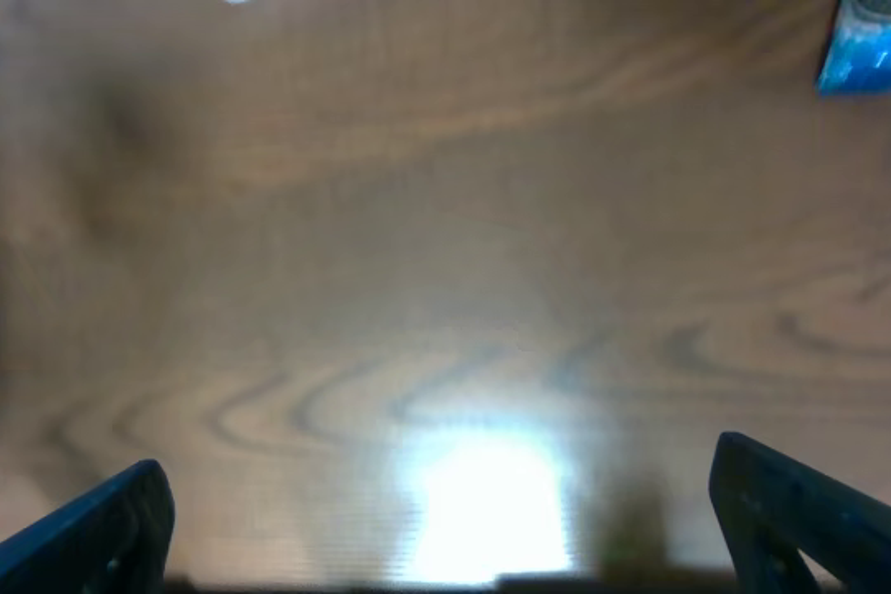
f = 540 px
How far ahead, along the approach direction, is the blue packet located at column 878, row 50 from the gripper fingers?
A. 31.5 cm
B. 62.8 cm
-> A. 31.5 cm
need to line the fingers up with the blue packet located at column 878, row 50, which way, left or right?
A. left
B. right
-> B. right
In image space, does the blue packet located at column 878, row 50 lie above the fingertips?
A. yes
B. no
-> A. yes
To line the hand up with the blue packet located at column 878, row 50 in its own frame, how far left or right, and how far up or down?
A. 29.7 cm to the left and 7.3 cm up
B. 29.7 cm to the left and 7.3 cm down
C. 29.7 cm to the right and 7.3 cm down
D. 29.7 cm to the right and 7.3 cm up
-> D. 29.7 cm to the right and 7.3 cm up
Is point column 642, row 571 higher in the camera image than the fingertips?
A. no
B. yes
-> A. no
